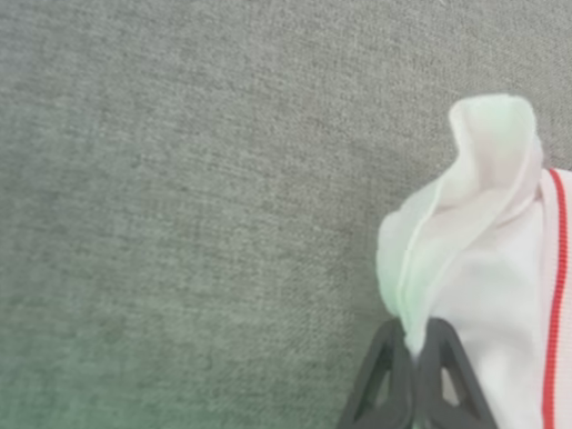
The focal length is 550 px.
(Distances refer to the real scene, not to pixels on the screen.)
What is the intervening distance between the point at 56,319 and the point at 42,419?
0.02 m

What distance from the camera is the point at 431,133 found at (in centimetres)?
13.9

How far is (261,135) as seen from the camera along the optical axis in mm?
127

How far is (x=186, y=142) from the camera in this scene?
0.12 meters

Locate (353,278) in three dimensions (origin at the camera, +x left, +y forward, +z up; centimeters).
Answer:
(-1.4, 11.5, -1.3)

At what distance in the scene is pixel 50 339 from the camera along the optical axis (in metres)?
0.10

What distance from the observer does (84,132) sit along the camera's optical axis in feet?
0.39

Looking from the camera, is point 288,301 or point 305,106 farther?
point 305,106

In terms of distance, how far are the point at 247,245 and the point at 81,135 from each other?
3.7cm

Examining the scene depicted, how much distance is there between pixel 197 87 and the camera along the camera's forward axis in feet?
0.42

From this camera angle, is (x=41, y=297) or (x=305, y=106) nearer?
(x=41, y=297)

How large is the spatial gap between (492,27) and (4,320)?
0.493 ft

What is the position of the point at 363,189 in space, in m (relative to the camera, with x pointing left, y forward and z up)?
(-0.018, 0.126, 0.006)

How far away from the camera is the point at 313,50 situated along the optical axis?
142 mm

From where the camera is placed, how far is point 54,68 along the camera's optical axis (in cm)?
12.2

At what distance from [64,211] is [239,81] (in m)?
0.05

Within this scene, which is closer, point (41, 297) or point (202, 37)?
point (41, 297)

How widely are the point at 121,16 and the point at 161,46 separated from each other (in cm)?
1.1

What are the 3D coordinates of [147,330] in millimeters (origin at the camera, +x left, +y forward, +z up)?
(24, 104, -21)

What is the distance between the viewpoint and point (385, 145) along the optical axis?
0.13 meters
